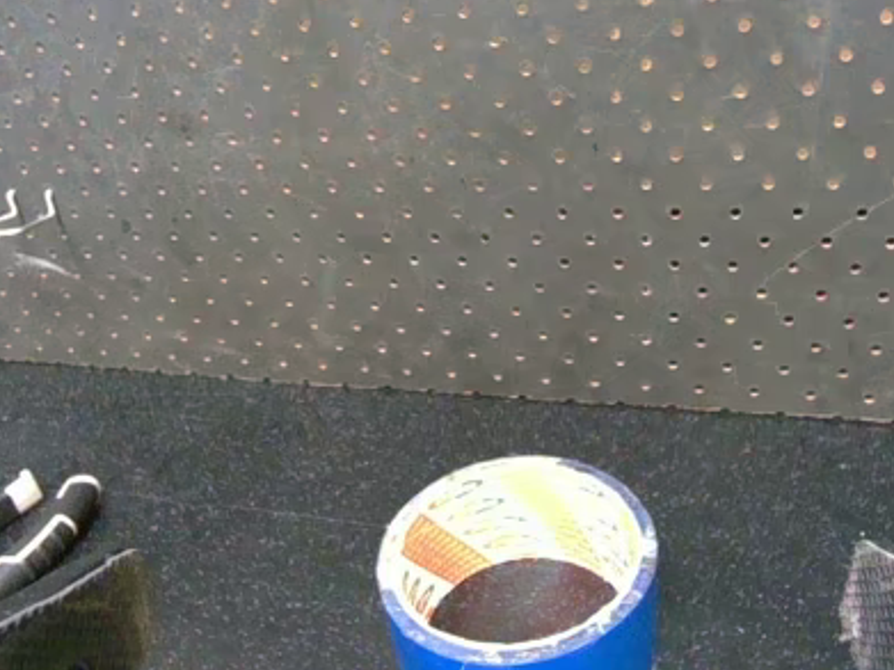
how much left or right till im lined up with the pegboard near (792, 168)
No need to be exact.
right 11 centimeters
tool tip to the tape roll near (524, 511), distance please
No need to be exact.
19 centimeters
